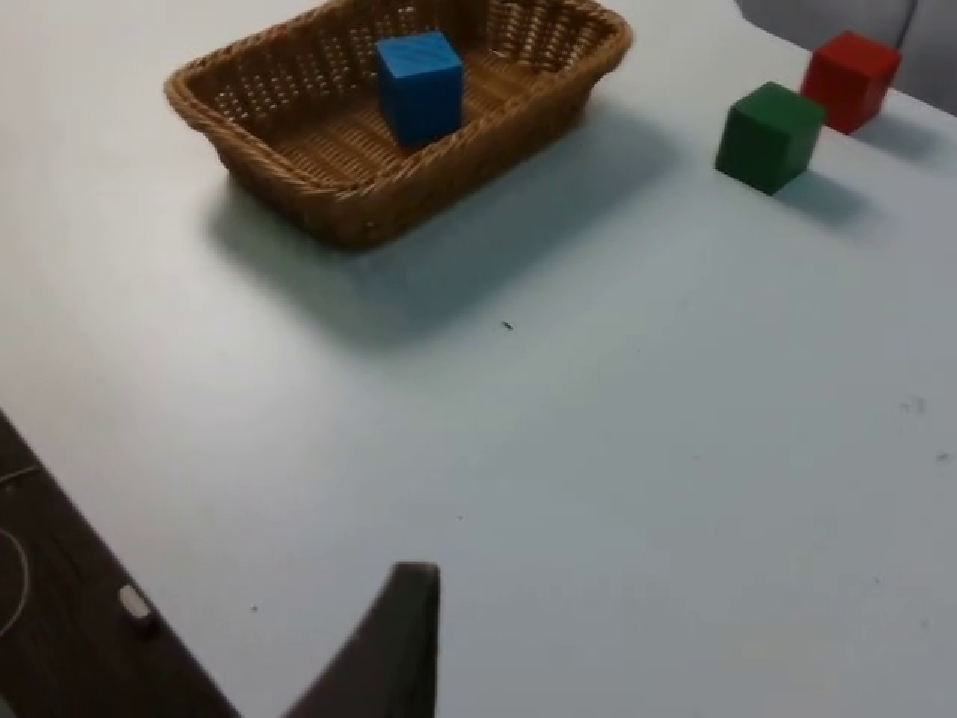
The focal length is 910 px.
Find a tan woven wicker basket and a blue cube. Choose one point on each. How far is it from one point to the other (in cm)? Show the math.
Tan woven wicker basket: pixel (284, 97), depth ≈ 66.8 cm
Blue cube: pixel (420, 68), depth ≈ 62.4 cm
Offset across the image ≈ 10.2 cm
Depth offset = 66.8 - 62.4 = 4.4 cm
Distance = √(offset across the image² + depth offset²) = √(10.2² + 4.4²) = 11.1 cm
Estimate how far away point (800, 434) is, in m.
0.498
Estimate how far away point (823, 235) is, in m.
0.614
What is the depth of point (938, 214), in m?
0.632
